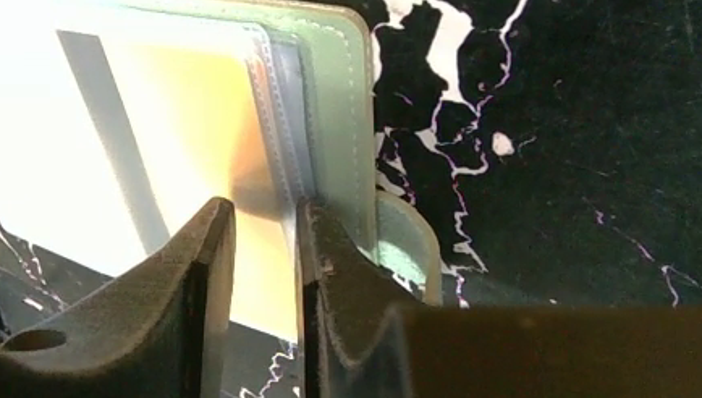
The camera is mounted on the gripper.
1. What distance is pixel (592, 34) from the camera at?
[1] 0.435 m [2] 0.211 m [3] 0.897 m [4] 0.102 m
[4] 0.102 m
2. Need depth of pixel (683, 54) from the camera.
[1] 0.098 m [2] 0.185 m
[1] 0.098 m
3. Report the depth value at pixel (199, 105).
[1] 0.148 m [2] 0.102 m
[1] 0.148 m
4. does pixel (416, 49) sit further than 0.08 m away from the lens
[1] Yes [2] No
[1] Yes
